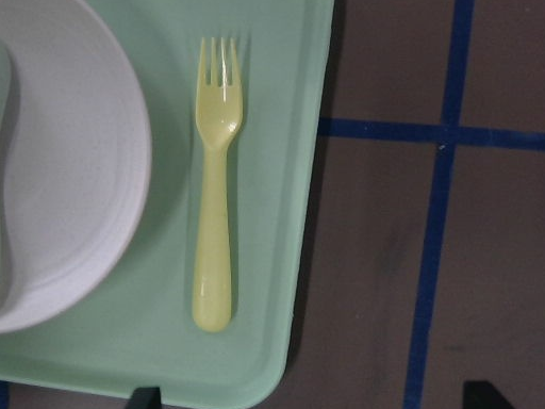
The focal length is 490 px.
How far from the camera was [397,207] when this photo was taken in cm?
27.0

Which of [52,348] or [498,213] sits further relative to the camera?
[52,348]

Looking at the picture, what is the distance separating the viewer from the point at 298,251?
261 millimetres

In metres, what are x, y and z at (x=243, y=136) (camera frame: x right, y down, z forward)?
(-0.016, -0.037, 0.272)

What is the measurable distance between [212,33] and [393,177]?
0.125 metres

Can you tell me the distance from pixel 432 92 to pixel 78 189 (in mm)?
201

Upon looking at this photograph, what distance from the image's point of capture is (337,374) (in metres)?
0.279

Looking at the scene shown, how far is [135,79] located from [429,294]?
0.192m

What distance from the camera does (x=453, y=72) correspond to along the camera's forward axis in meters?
0.263

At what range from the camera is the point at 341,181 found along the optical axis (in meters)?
0.271

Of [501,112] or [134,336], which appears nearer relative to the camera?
[501,112]

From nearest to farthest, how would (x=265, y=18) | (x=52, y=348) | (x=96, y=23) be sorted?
(x=96, y=23) → (x=265, y=18) → (x=52, y=348)

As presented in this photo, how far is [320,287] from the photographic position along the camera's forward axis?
27.6 centimetres

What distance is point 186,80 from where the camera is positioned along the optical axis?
27.2 cm

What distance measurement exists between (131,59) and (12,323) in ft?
0.521

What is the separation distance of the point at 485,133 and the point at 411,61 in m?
0.055

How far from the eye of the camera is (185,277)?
28.0cm

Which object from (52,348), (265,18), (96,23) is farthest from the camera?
(52,348)

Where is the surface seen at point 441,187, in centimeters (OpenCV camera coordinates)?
(9.1, -0.9, 26.8)

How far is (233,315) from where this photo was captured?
28.0 centimetres

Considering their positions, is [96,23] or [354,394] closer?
[96,23]

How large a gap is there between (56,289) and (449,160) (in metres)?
0.226

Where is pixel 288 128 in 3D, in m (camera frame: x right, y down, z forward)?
(0.009, -0.041, 0.269)
